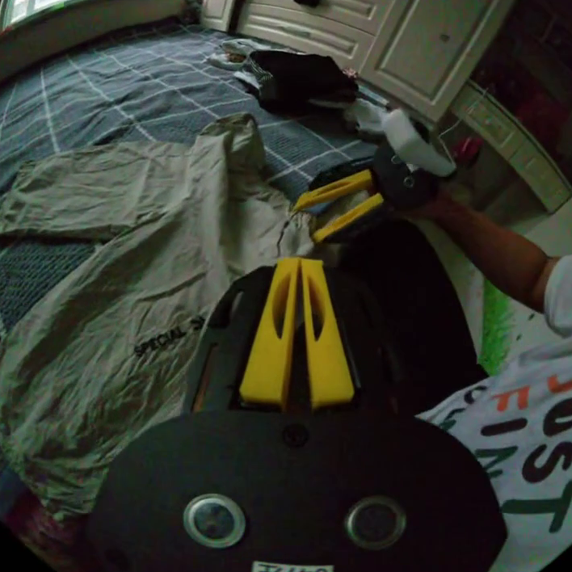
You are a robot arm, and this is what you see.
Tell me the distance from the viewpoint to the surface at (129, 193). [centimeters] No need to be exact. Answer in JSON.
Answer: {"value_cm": 31}
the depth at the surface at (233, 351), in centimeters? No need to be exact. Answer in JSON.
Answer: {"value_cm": 8}
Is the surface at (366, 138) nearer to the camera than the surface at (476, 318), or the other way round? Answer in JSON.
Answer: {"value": "surface at (366, 138)"}
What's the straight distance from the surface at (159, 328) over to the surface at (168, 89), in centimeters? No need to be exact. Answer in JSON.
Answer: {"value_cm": 80}
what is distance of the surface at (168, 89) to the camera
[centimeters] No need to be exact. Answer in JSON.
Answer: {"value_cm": 53}
